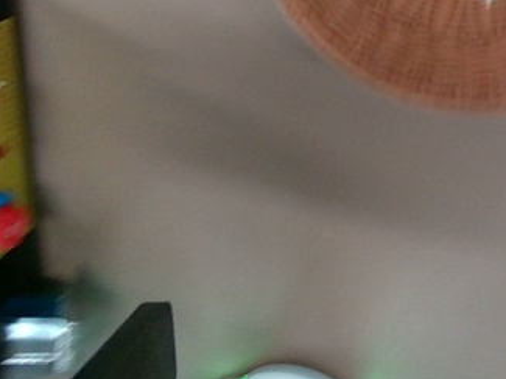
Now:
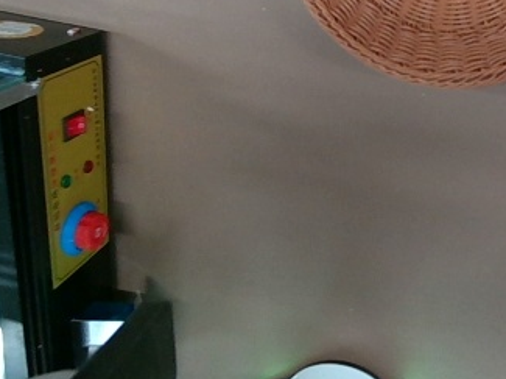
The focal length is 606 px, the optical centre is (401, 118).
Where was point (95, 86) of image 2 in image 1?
[3, 58]
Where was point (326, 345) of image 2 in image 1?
[281, 347]
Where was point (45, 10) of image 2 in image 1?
out of view
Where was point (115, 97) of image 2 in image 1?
[33, 67]
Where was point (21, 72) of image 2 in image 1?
out of view
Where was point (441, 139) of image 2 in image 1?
[429, 152]
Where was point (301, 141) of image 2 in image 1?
[261, 138]
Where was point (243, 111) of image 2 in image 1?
[192, 98]
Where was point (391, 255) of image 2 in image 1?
[360, 267]
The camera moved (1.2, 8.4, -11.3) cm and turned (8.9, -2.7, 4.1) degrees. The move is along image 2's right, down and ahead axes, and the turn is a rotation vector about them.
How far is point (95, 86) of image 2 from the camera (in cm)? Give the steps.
In image 1: (3, 58)
Lens distortion: small
With the camera's turn undone = (3, 58) rotated by (-8.9, 2.7, -4.1) degrees = (43, 179)
Shift in y = 179 - 86 = 93 px
Pixels from centre = 179 - 118 = 61 px
Depth = (focal length × move down - pixels from centre × move ahead) / shift = (606 × 8.4 - 61 × (-11.3)) / 93 = (5090.4 - (-689.3)) / 93 = 5779.7 / 93 = 62.1 cm
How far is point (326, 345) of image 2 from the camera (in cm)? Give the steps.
In image 1: (281, 347)
Lens distortion: small
With the camera's turn undone = (281, 347) rotated by (-8.9, 2.7, -4.1) degrees = (324, 468)
Shift in y = 468 - 345 = 123 px
Pixels from centre = 468 - 118 = 350 px
Depth = (focal length × move down - pixels from centre × move ahead) / shift = (606 × 8.4 - 350 × (-11.3)) / 123 = (5090.4 - (-3955)) / 123 = 9045.4 / 123 = 73.5 cm
